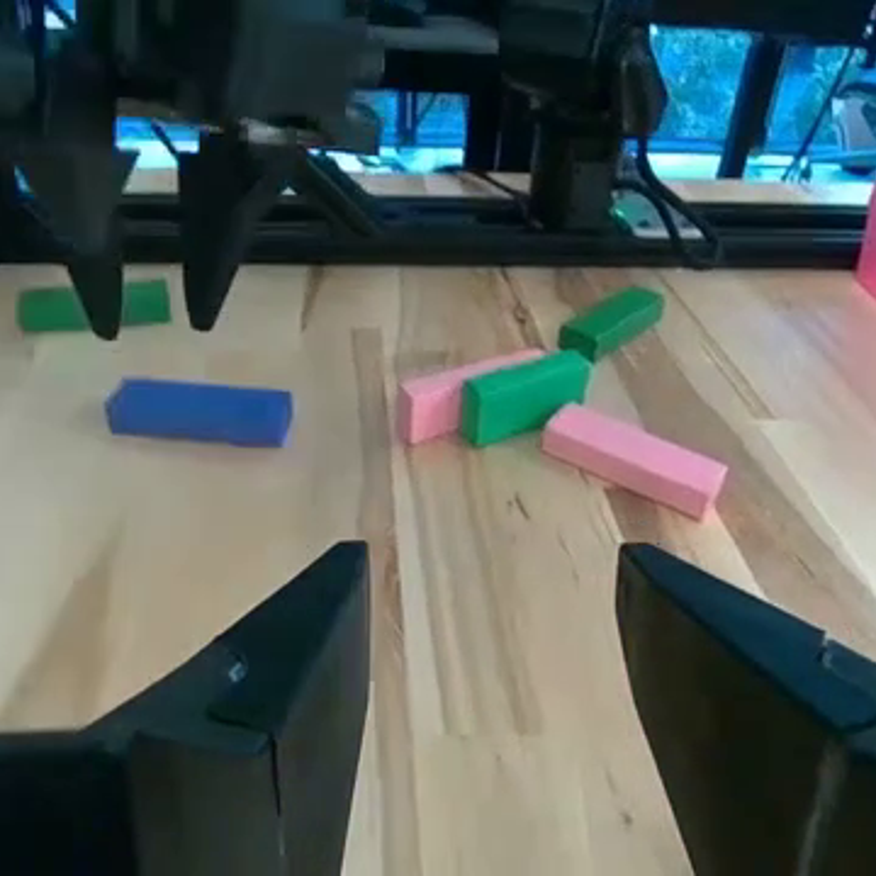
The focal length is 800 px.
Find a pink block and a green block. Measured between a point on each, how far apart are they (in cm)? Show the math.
Pink block: at (604, 446), depth ≈ 33.2 cm
Green block: at (512, 400), depth ≈ 34.4 cm
Gap across the image ≈ 4.3 cm
Depth gap = 34.4 - 33.2 = 1.2 cm
Total distance = √(gap across the image² + depth gap²) = √(4.3² + 1.2²) = 4.5 cm
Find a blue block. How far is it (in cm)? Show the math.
Location: (156, 410)
Edge pixels: (108, 404), (290, 420)
Size in the image = √((290 - 108)² + (420 - 404)²) = 183 px
True size ≈ 7.8 cm
Depth = focal length · true size / size in the image = 800 · 7.8 / 183 = 34.1 cm
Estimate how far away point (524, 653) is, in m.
0.26
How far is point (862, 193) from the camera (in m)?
0.62
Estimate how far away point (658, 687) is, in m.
0.09
